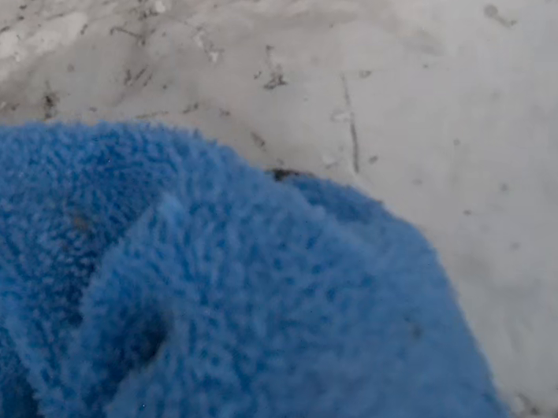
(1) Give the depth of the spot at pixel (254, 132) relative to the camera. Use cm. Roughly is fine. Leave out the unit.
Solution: 12
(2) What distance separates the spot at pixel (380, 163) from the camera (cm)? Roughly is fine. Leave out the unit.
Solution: 12
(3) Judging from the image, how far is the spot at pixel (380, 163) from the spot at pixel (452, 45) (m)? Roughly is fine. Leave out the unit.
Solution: 0.03
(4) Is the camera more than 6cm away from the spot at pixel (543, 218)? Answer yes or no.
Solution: yes
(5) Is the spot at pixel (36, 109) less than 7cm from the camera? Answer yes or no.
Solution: no
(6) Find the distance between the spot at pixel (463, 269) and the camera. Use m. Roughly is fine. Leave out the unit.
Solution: 0.11
